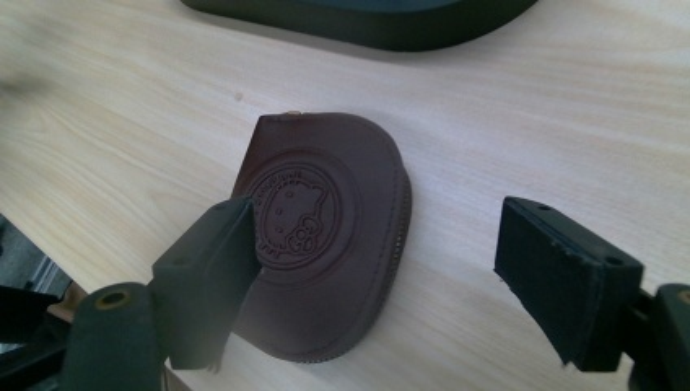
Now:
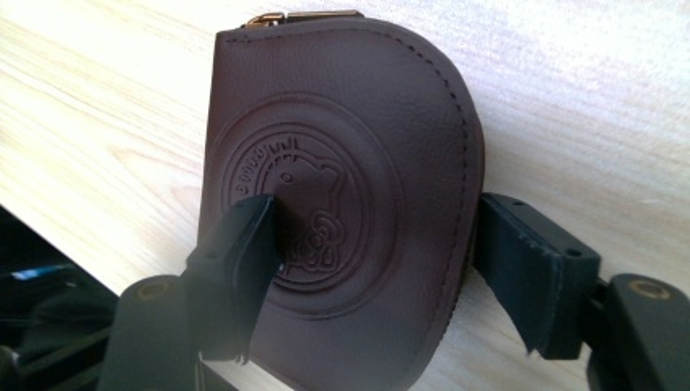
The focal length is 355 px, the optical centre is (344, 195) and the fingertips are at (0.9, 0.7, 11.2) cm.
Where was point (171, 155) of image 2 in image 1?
[198, 198]
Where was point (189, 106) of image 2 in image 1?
[224, 166]
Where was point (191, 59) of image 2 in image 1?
[234, 138]
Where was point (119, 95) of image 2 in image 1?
[171, 156]
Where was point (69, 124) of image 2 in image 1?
[120, 175]
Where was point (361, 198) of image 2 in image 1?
[334, 206]
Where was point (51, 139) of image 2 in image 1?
[99, 185]
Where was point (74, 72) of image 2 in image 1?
[140, 140]
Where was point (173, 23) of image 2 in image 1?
[227, 117]
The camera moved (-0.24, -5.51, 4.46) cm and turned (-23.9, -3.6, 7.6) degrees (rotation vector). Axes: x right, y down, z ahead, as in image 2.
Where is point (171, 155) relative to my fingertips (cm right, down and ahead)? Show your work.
Same point in image 1: (198, 198)
Lens distortion: small
Corrected for the turn = (198, 198) rotated by (23.9, 3.6, -7.6) degrees = (205, 64)
Parallax in y = 64 - 155 = -91 px
Pixels from centre = 64 - 195 = -131 px
Depth = (focal length * move down - pixels from centre * move ahead) / parallax = (355 * (-5.51) - (-131) * 4.46) / (-91) = (-1956.05 - (-584.26)) / (-91) = -1371.79 / (-91) = 15.1 cm
Right of the camera = (x - centre x) * depth / focal length = (171 - 344) * 15.1 / 355 = -7.4 cm
Down from the camera = (y - centre y) * depth / focal length = (155 - 195) * 15.1 / 355 = -1.7 cm
Offset = (right, down, depth) - fingertips = (-7.4, -1.7, 15.1) - (0.9, 0.7, 11.2) = (-8.3, -2.4, 3.9) cm
Between the fingers? no
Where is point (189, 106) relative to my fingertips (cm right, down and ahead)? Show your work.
Same point in image 1: (224, 166)
Lens distortion: small
Corrected for the turn = (224, 166) rotated by (23.9, 3.6, -7.6) degrees = (222, 22)
Parallax in y = 22 - 106 = -84 px
Pixels from centre = 22 - 195 = -173 px
Depth = (focal length * move down - pixels from centre * move ahead) / parallax = (355 * (-5.51) - (-173) * 4.46) / (-84) = (-1956.05 - (-771.58)) / (-84) = -1184.47 / (-84) = 14.1 cm
Right of the camera = (x - centre x) * depth / focal length = (189 - 344) * 14.1 / 355 = -6.2 cm
Down from the camera = (y - centre y) * depth / focal length = (106 - 195) * 14.1 / 355 = -3.5 cm
Offset = (right, down, depth) - fingertips = (-6.2, -3.5, 14.1) - (0.9, 0.7, 11.2) = (-7.1, -4.2, 2.9) cm
Between the fingers? no
